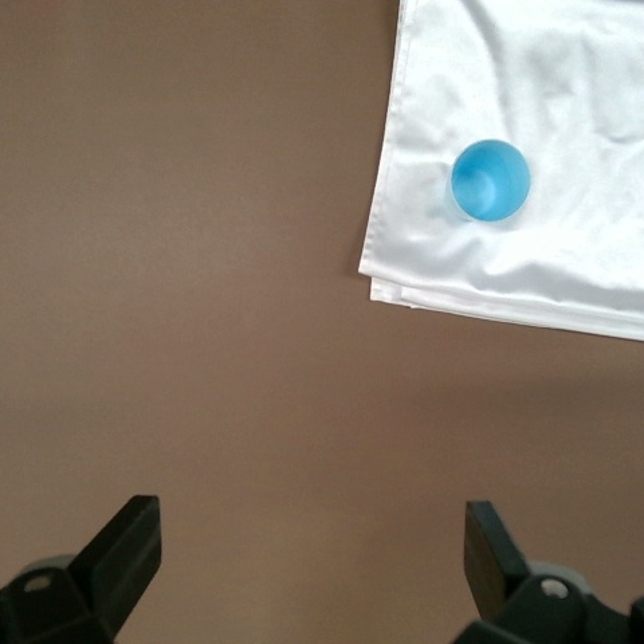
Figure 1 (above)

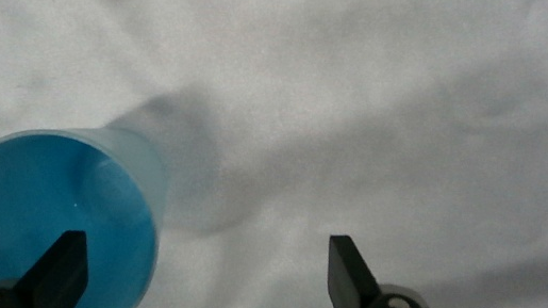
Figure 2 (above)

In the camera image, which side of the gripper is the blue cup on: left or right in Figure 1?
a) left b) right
b

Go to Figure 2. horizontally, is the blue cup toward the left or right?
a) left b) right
a

